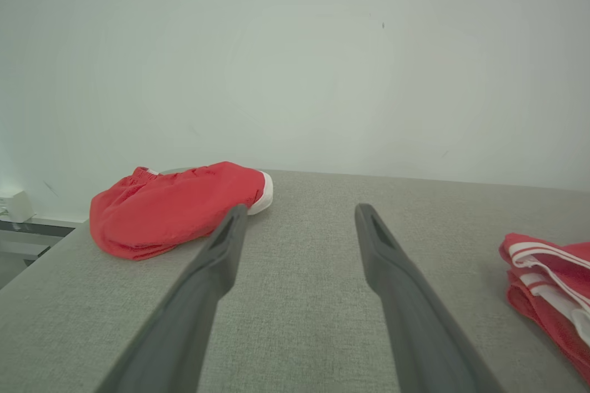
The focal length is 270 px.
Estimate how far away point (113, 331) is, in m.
0.211
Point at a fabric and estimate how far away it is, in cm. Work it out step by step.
Position in the image: (158, 210)
Opposite edges: (91, 233), (254, 169)
Size in pixels = sqrt((254 - 91)**2 + (233 - 169)**2) = 175 px
True size ~ 19.2 cm
Depth = focal length * true size / size in pixels = 270 * 19.2 / 175 = 29.6 cm
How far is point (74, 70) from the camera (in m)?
0.593
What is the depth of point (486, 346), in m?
0.200
